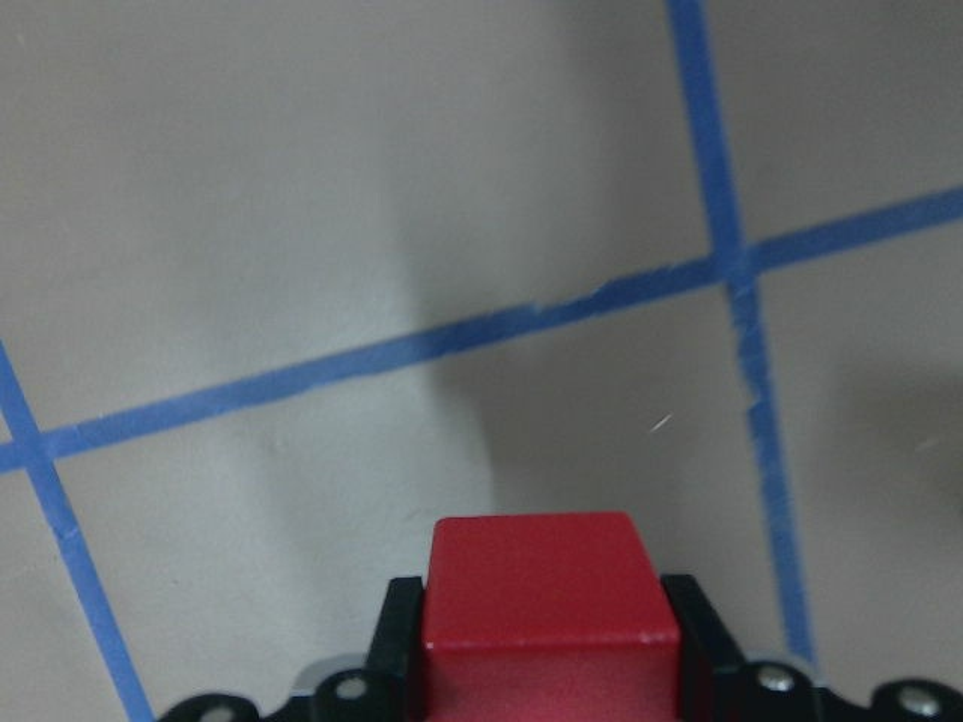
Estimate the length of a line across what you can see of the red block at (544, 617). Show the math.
True size ≈ 4.8 cm
Opposite edges: (425, 617), (673, 617)
Size in pixels = 673 - 425 = 248 px
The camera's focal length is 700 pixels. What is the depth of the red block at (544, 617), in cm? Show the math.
Distance = focal length * true size / size in pixels = 700 * 4.8 / 248 = 13.5 cm
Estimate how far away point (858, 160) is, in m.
0.209
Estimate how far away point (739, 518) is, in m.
0.236
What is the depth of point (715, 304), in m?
0.220
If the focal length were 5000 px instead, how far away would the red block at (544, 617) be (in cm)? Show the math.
Distance = focal length * true size / size in pixels = 5000 * 4.8 / 248 = 96.8 cm
